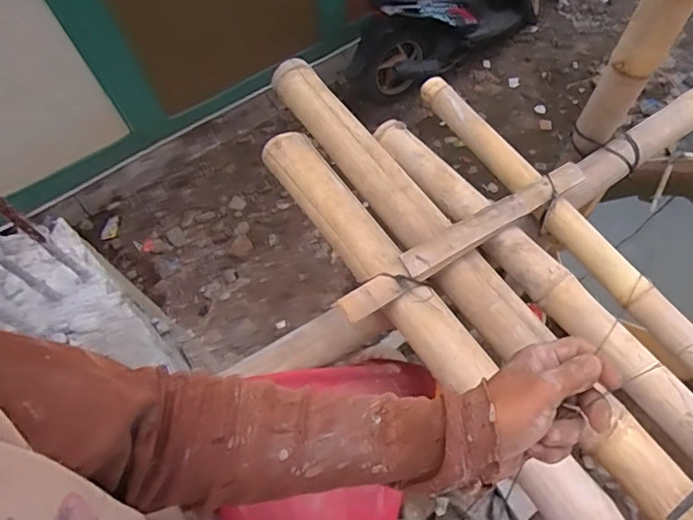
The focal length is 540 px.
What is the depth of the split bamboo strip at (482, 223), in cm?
68.6
